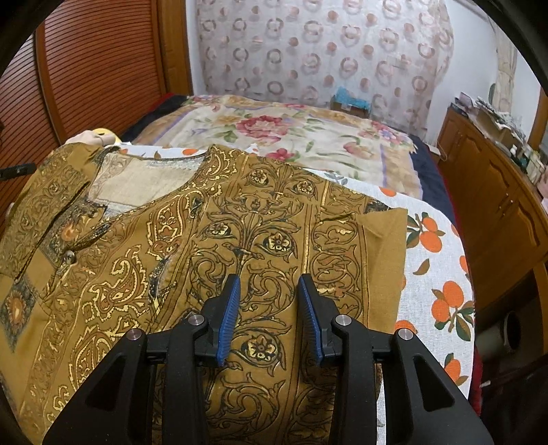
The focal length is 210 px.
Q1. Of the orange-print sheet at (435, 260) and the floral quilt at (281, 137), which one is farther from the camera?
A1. The floral quilt.

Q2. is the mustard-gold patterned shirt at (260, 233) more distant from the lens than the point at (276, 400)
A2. Yep.

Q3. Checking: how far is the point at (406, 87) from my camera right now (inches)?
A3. 45.9 in.

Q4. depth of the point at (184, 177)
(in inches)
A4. 7.7 in.

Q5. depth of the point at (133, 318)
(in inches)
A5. 4.1 in.

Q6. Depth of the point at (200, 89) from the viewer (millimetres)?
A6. 1815 mm.

